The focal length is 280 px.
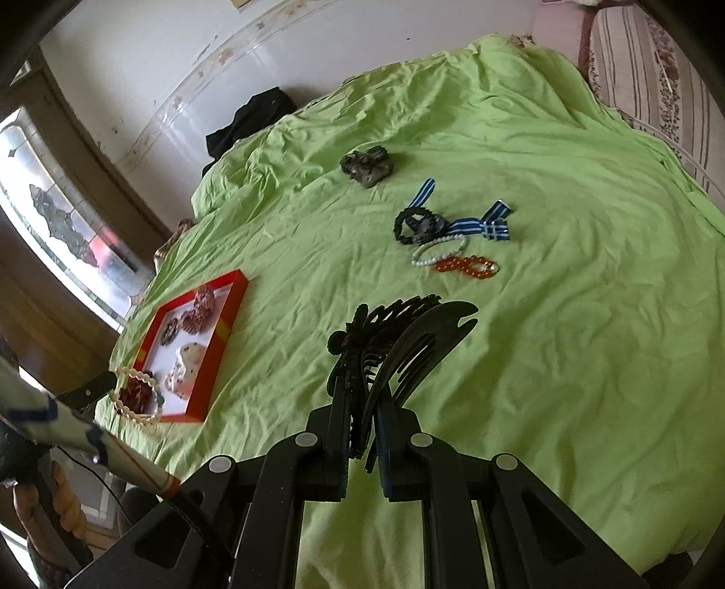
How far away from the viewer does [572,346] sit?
169mm

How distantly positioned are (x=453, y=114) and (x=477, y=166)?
0.178 m

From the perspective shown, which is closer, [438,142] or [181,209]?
[438,142]

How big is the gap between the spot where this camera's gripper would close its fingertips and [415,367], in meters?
0.030

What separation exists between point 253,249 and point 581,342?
1.828 ft

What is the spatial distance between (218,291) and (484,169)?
509mm

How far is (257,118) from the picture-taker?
66.6 cm

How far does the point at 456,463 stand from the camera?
0.061 meters

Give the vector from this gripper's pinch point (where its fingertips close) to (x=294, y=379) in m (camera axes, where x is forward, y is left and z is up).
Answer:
(0.151, 0.068, -0.035)

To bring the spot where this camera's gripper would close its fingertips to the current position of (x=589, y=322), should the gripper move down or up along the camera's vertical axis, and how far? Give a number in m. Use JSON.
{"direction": "up", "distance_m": 0.028}

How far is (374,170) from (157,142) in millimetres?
1143

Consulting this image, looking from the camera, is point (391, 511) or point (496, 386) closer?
point (391, 511)

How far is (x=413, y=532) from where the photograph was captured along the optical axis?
14.2cm

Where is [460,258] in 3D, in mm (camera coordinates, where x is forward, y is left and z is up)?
(286, -113, 59)

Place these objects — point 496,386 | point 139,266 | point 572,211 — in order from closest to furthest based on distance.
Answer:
point 496,386
point 572,211
point 139,266

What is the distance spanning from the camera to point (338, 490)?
60mm

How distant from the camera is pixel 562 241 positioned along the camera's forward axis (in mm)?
226

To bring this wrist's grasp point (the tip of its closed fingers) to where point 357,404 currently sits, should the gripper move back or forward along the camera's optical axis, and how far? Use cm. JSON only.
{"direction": "back", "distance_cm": 2.5}

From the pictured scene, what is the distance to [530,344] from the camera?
0.191 meters

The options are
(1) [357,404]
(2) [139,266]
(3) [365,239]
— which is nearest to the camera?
(1) [357,404]

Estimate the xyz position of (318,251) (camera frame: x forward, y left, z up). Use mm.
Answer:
(411, 60, 92)

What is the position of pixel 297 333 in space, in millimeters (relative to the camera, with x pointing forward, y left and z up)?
(324, 72, -26)

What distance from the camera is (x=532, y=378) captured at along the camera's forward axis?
174mm

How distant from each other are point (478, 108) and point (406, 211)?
32.4 centimetres

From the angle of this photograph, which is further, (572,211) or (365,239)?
(365,239)

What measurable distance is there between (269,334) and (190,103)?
1.073 meters

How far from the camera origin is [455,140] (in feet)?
1.430
